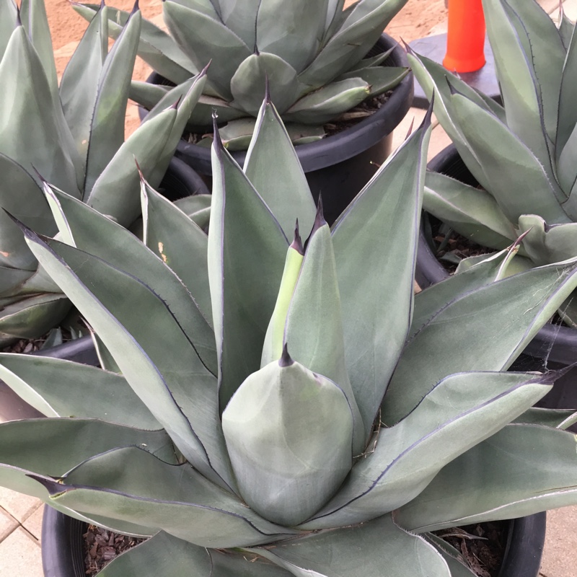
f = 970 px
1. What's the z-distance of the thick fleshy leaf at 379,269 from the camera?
about 68.8 centimetres
